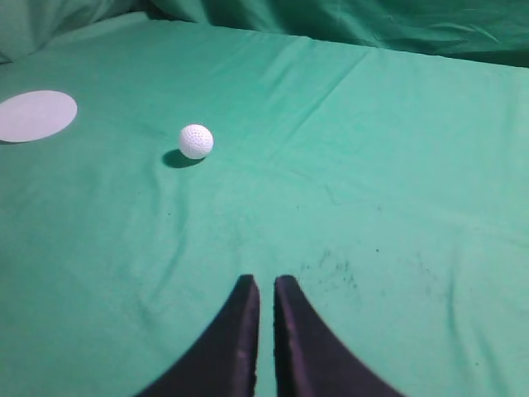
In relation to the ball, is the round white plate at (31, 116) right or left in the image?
left

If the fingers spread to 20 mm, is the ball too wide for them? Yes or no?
Yes.

